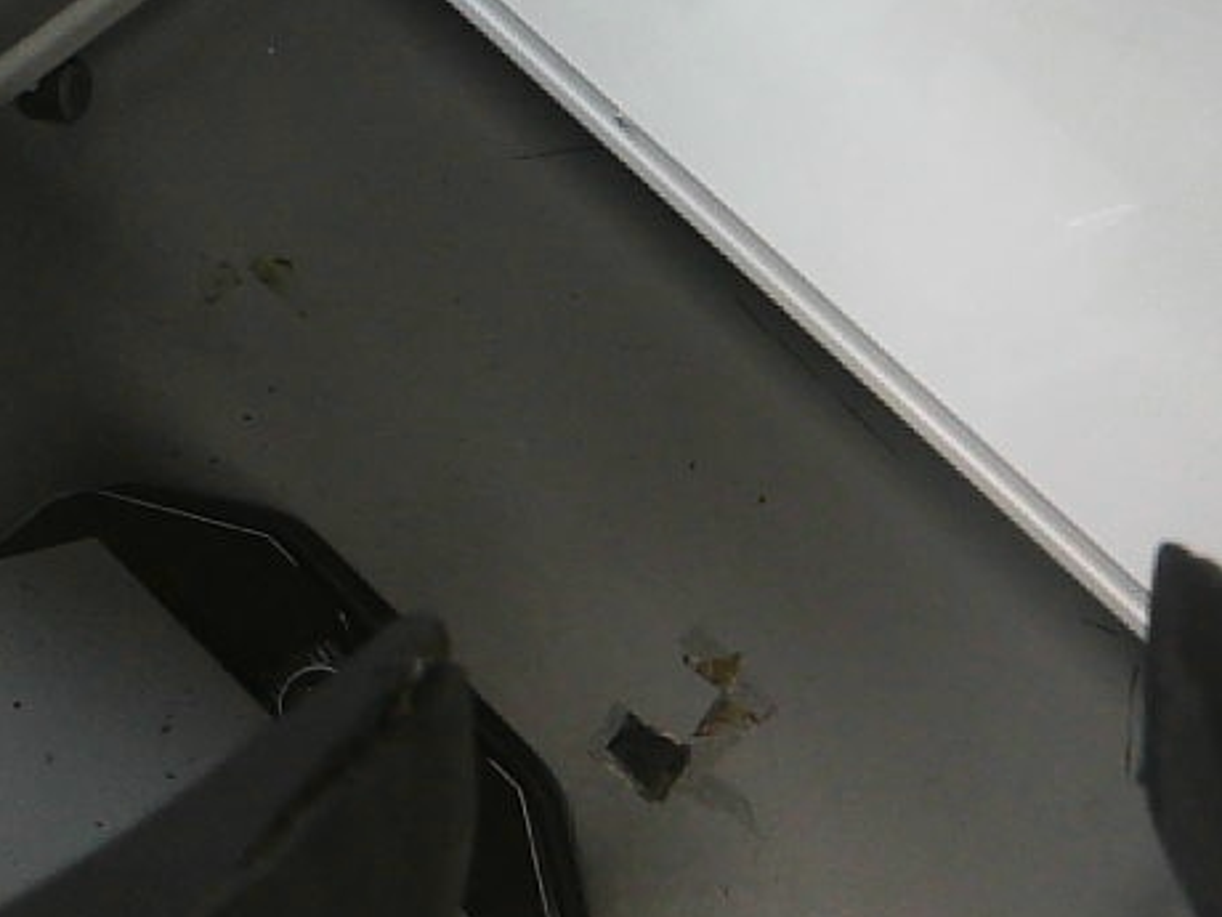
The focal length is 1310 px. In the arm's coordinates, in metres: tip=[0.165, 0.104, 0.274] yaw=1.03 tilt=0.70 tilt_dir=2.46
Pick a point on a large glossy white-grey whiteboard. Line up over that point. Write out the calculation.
Large glossy white-grey whiteboard: at (1167, 102)
Where the gripper would land: (667, 797)
Error right in the image ~ 0.129 m
Error up in the image ~ 0.183 m
Image right, in the arm's axes = (cos(yaw), sin(yaw)) = (cos(1.03), sin(1.03)) = (0.515, 0.857)
Image up, in the arm's axes = (-sin(yaw), cos(yaw)) = (-0.857, 0.515)
Move = error right * image right + error up * image up = 0.129 * (0.515, 0.857) + 0.183 * (-0.857, 0.515) = (-0.090, 0.205) m
New position = tip + move = (0.165, 0.104) + (-0.090, 0.205) = (0.075, 0.309) m
Distance to move = sqrt((-0.090)**2 + 0.205**2) = 0.224 m
Lined up to begin with (within 0.02 m)? 0.224 >= 0.02, so no
